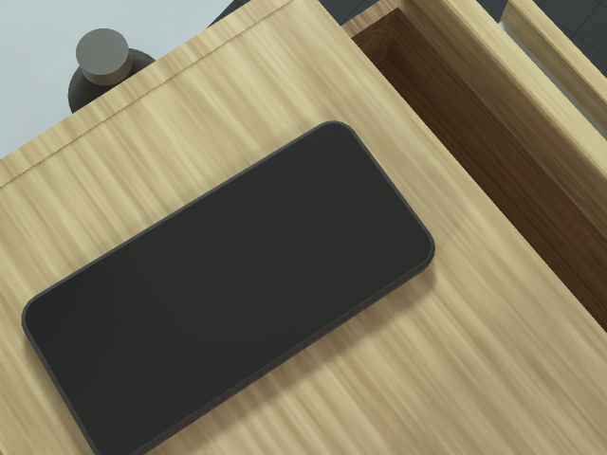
Operator: How far is the phone at x=225, y=290 from where the picture was taken?
1) 72.8 cm
2) 33.4 cm
Robot: 2) 33.4 cm
Operator: Need depth of the spot at pixel x=529, y=47 from the camera.
1) 88.9 cm
2) 139.2 cm
3) 217.9 cm
4) 56.8 cm
Robot: 4) 56.8 cm
Operator: The phone at x=225, y=290 to the spot at pixel x=132, y=255, how far?
1) 0.8 cm
2) 3.9 cm
3) 1.8 cm
4) 8.4 cm
Robot: 2) 3.9 cm
Operator: Q: distance between the spot at pixel x=529, y=47 and the spot at pixel x=572, y=27?
1) 15.4 cm
2) 8.8 cm
3) 5.0 cm
Robot: 1) 15.4 cm
